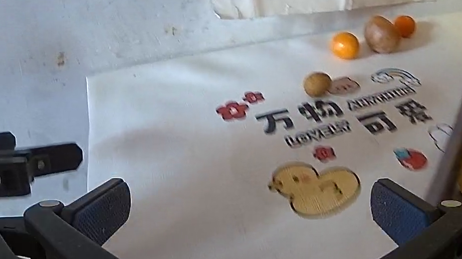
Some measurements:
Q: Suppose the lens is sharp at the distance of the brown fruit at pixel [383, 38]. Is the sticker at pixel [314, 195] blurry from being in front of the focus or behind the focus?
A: in front of the focus
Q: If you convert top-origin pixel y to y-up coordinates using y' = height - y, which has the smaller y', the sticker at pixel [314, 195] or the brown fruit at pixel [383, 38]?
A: the sticker
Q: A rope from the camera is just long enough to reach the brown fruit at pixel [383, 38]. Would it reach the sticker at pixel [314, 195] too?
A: yes
